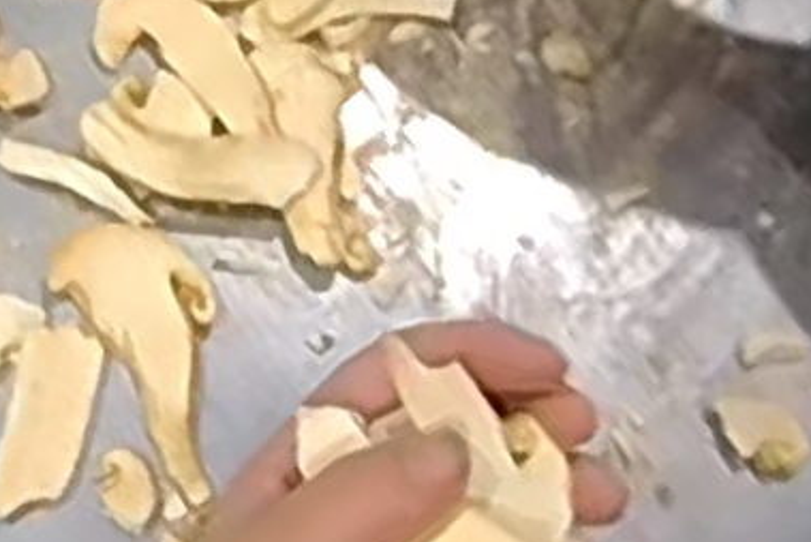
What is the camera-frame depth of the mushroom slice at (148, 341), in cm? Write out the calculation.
Edges: (62, 246), (208, 499)
Actual span across the view ≈ 7.5 cm
Apparent span = √((208 - 62)² + (499 - 246)²) = 292 px
Focal length ≈ 1620 px
Distance = focal length × actual span / apparent span = 1620 × 7.5 / 292 = 41.6 cm
